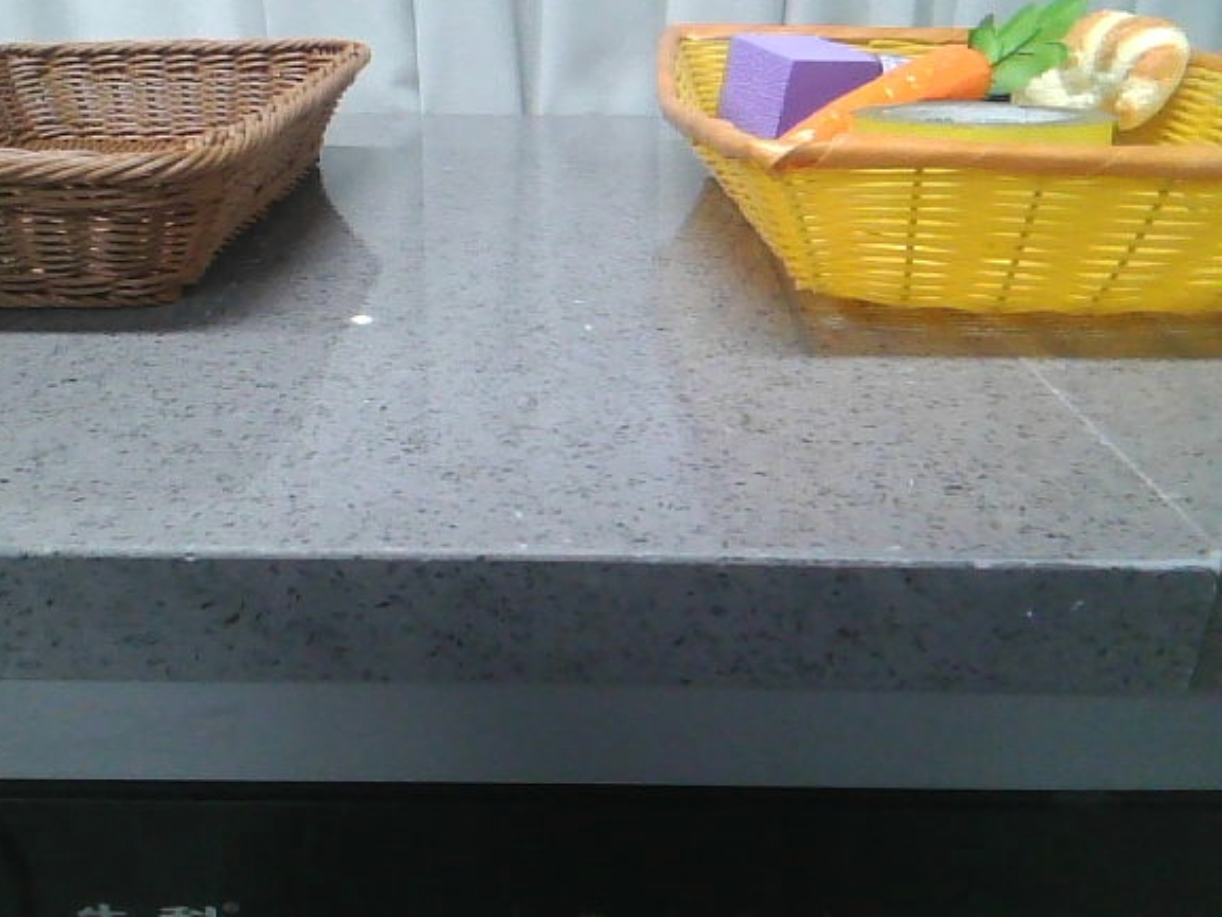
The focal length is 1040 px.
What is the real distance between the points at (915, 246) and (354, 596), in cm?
21.9
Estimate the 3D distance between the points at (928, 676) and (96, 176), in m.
0.30
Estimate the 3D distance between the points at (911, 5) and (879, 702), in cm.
69.4
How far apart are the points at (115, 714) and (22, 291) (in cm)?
18.6
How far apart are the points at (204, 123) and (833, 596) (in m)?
0.55
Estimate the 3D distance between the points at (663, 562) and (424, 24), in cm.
66.3
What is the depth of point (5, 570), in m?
0.26
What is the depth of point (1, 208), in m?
0.36
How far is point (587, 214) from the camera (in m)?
0.87
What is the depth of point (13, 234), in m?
0.38
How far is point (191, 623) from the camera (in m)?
0.26
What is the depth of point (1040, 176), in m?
0.32
